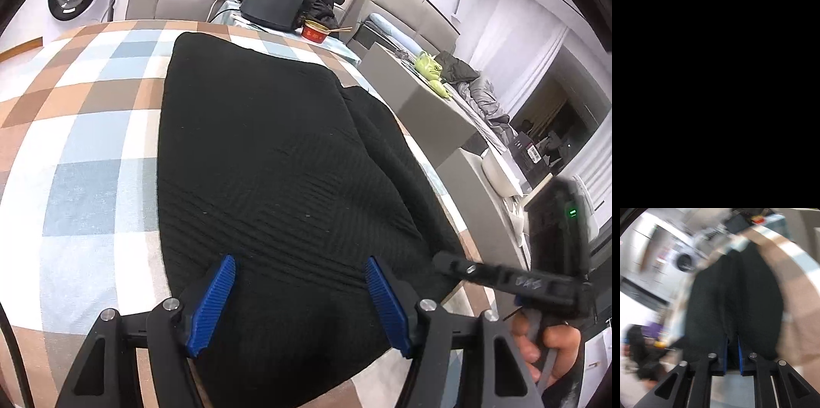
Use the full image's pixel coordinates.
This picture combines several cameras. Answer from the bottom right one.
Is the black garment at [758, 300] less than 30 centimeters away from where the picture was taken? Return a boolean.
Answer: True
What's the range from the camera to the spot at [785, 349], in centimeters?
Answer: 9.4 centimeters
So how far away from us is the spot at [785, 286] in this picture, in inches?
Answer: 5.2 inches
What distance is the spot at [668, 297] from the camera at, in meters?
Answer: 3.225 meters
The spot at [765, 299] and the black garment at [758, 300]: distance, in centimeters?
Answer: 1.3 centimeters
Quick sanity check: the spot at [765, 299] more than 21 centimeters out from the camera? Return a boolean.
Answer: False
